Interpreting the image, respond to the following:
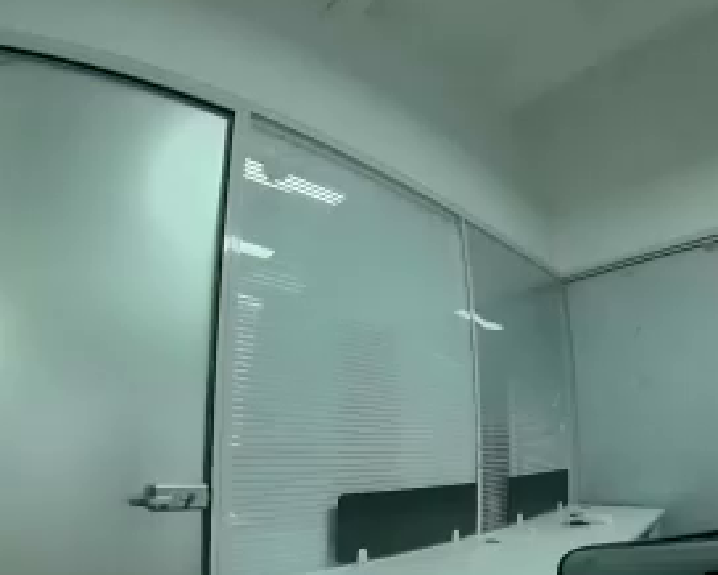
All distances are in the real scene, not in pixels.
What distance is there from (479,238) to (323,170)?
0.991 meters

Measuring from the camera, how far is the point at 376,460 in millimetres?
1289

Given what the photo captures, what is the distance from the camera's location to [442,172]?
2.184 meters

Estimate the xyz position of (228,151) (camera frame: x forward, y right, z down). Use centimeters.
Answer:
(133.0, -42.4, -47.7)

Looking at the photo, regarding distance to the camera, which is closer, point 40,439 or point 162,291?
point 40,439

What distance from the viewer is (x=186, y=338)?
101.1 cm

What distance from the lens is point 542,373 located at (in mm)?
2246

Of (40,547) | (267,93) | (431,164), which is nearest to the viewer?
(40,547)

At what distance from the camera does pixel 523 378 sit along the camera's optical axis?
2079 millimetres

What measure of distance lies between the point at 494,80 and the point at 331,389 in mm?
3094

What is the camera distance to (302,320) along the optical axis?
1.287 metres

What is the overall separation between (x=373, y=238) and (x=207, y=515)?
119.3 cm

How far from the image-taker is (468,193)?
2.301 m

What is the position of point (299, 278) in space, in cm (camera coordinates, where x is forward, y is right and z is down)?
(133.7, -19.5, -3.4)

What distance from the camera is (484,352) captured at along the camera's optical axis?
1.893 meters

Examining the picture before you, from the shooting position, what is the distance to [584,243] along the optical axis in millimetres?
2808

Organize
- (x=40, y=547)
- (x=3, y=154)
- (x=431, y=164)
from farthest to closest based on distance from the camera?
(x=431, y=164) → (x=3, y=154) → (x=40, y=547)

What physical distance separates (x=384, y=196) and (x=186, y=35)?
101.5cm

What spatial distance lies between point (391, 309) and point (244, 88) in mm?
1016

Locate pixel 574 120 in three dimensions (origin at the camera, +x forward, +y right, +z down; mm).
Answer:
(3121, 1702, -1372)

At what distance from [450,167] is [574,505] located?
210.7 centimetres

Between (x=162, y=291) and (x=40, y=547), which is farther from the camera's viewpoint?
(x=162, y=291)
